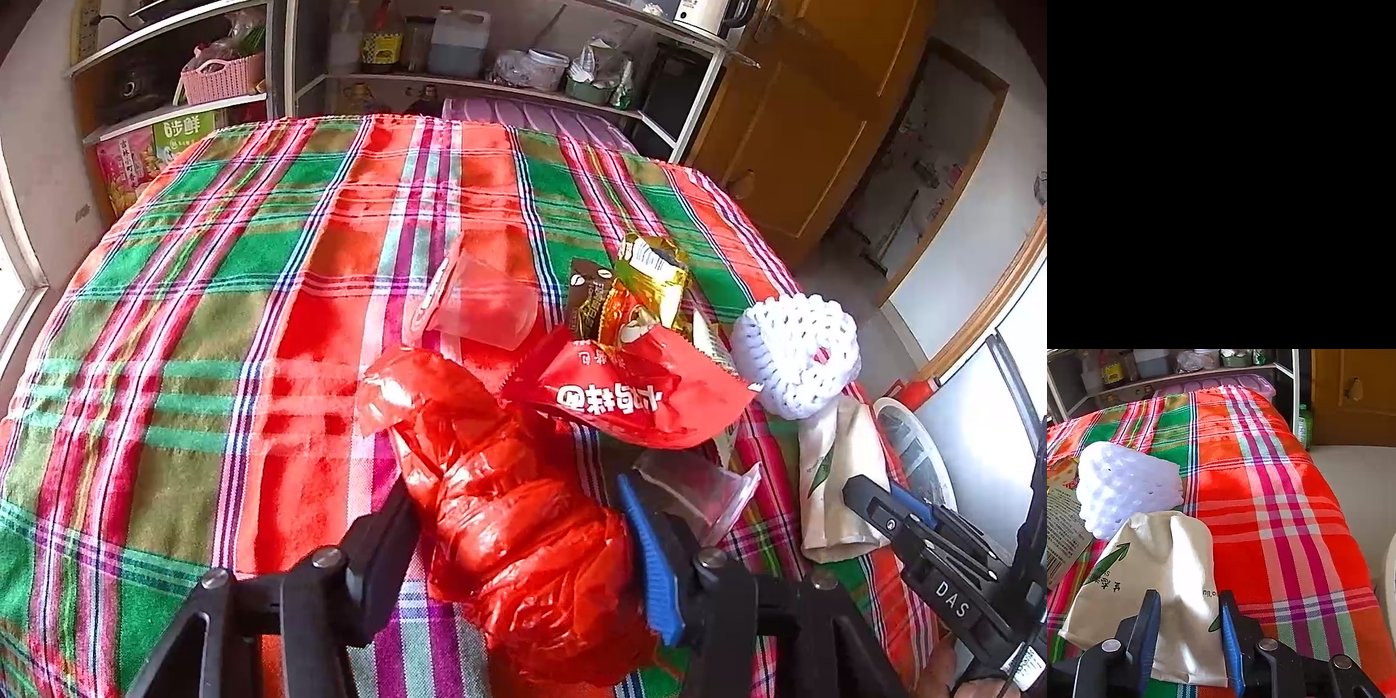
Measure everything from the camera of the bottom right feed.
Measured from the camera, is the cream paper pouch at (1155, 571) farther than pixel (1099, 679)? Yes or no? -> yes
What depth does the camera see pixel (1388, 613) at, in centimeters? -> ~15.6 centimeters
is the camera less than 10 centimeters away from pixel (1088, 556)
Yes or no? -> no
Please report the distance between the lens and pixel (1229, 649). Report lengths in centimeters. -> ~8.3 centimeters
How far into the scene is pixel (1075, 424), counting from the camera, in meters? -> ~0.357 meters
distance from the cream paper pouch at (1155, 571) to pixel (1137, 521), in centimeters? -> ~2.9 centimeters
